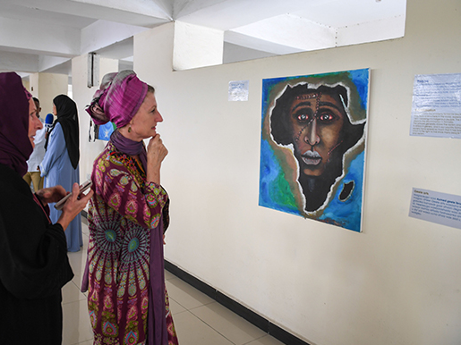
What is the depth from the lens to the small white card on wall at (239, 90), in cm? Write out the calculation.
Opposite edges: (238, 80), (238, 101)
Actual size across the view ≈ 15.4 cm
Size in the image = 101 − 80 = 21 px
Focal length ≈ 350 px
Depth = focal length × actual size ÷ size in the image = 350 × 15.4 ÷ 21 = 256.7 cm
